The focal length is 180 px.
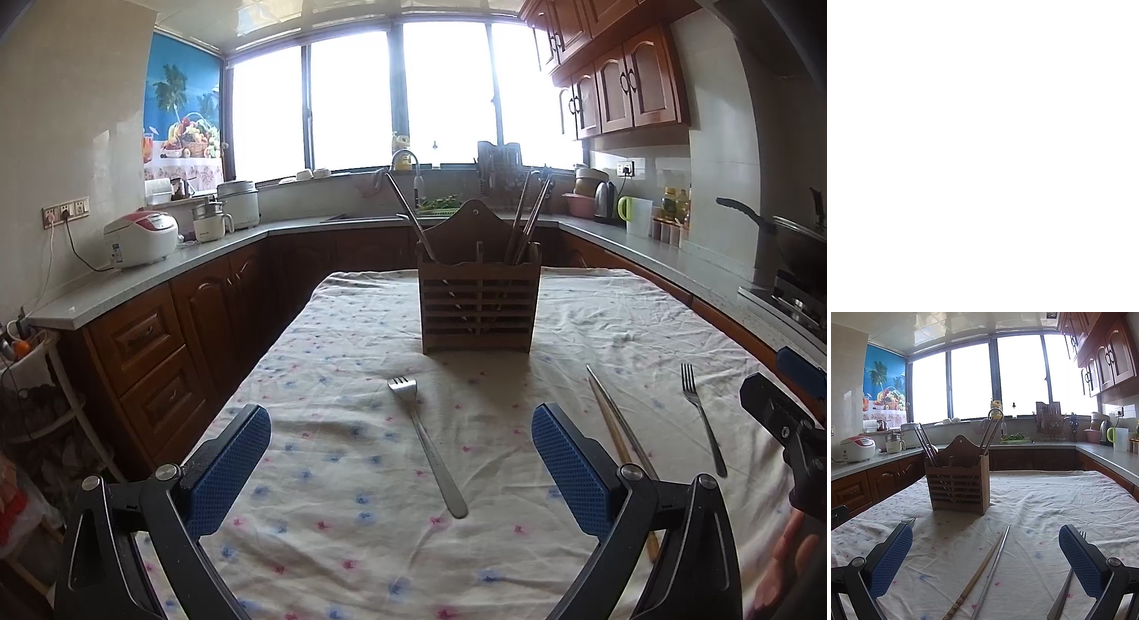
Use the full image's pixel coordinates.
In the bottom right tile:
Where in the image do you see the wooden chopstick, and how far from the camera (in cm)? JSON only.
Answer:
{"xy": [969, 586], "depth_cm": 19.1}

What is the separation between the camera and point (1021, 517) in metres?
0.374

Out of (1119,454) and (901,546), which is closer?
(901,546)

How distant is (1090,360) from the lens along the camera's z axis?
1.219 m

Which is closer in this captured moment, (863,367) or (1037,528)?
(1037,528)

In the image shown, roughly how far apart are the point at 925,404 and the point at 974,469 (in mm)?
2384

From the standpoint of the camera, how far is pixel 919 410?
245.4 cm

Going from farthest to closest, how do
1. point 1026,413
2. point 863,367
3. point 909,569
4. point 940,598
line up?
point 1026,413, point 863,367, point 909,569, point 940,598

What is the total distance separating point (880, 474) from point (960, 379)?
169.5 centimetres

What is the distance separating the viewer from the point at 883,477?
1197 mm

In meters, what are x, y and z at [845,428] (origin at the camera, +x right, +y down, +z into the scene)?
(-1.341, -0.380, 1.272)

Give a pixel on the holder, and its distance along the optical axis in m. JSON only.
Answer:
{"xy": [958, 486], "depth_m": 0.405}

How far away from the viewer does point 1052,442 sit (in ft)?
4.982

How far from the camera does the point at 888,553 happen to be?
0.233 ft

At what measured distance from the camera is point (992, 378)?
2.080 m

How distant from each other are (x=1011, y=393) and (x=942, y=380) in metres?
0.994

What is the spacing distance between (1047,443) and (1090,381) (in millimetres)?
808

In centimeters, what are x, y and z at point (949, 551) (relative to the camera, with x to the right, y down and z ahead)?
(-6.1, 14.5, 27.1)

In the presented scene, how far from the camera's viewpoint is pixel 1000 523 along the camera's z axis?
0.362m
